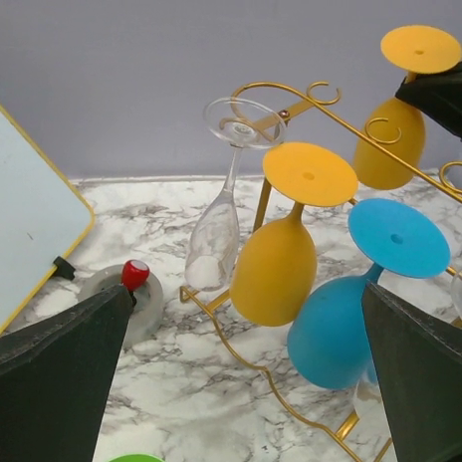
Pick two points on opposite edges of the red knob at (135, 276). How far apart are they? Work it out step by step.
Actual size: about 3.3 cm
Endpoints: (123, 270), (145, 281)
Size in pixels = sqrt((145 - 123)^2 + (281 - 270)^2) = 25 px
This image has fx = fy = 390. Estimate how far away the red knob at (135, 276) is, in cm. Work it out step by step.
Distance = focal length * actual size / size in pixels = 390 * 3.3 / 25 = 51.5 cm
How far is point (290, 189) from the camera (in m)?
0.283
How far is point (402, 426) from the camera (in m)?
0.109
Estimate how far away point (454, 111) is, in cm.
38.5
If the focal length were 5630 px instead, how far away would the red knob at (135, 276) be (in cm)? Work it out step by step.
Distance = focal length * actual size / size in pixels = 5630 * 3.3 / 25 = 743.2 cm
